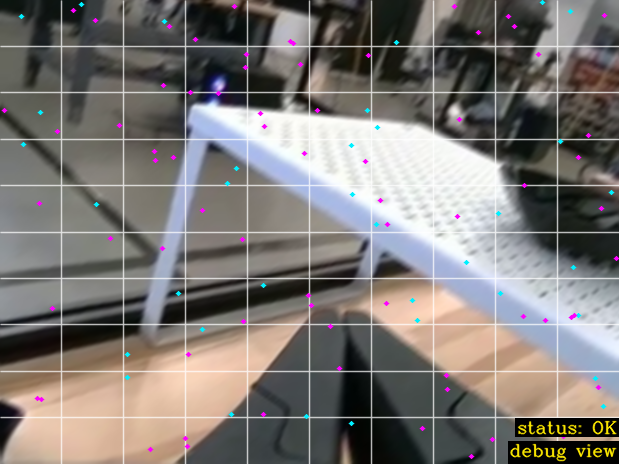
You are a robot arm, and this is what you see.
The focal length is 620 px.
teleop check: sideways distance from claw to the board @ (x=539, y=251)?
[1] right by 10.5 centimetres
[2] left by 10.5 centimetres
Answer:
1
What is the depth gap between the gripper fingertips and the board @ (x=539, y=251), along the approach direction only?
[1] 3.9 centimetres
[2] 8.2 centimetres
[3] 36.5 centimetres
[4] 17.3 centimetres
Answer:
4
